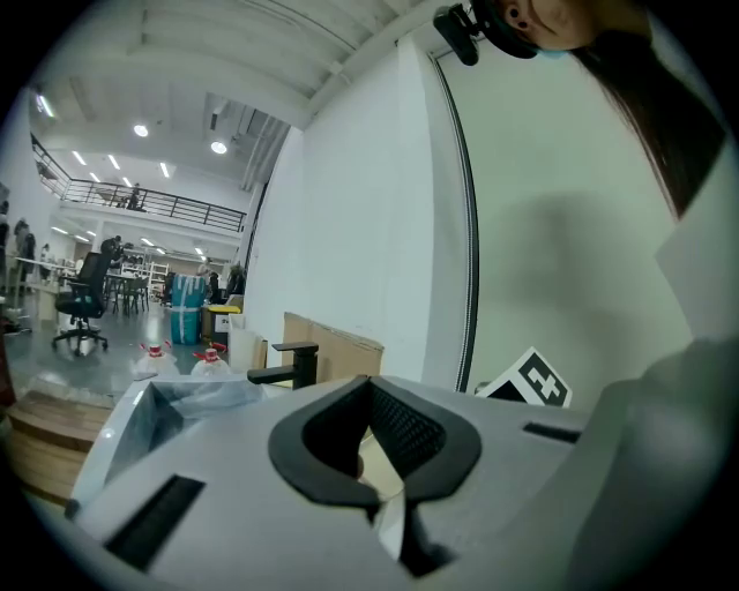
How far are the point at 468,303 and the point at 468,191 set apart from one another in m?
0.343

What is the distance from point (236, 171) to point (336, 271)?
726.2cm

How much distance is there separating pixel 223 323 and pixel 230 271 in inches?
118.29

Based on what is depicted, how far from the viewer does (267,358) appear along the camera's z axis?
100.2 cm

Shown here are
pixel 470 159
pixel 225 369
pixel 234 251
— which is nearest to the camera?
pixel 470 159

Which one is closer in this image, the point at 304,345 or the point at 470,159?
the point at 304,345

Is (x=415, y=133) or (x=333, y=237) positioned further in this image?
(x=333, y=237)

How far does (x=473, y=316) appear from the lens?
41.5cm

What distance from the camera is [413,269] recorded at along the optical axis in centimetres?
30.5

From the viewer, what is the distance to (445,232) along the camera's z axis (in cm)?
31.9

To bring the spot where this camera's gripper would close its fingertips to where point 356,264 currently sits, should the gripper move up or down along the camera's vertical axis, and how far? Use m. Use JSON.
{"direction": "up", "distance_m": 0.124}

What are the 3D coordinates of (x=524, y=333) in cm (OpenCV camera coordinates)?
(36.9, 9.7, 32.0)

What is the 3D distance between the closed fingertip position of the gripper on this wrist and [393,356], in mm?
220

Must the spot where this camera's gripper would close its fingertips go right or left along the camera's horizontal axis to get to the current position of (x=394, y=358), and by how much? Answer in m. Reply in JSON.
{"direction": "right", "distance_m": 0.042}

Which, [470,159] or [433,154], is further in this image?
[470,159]

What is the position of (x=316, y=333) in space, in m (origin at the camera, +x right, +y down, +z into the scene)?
(-0.158, 0.129, 0.522)

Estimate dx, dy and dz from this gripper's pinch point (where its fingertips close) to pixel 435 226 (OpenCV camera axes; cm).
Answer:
(11.4, -17.0, 17.9)

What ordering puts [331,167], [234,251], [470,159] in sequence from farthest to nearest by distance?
[234,251] → [331,167] → [470,159]

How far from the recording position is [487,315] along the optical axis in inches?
15.41

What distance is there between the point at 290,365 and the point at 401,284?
0.316m

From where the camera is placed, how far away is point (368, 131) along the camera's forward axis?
519 millimetres

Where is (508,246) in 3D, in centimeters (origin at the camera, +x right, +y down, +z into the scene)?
(36.2, -11.7, 36.8)

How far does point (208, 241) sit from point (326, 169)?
21.444 ft

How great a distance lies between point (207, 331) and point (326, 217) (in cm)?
247.5

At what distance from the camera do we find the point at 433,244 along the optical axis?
28.2cm

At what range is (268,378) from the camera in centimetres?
30.4

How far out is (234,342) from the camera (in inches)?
41.53
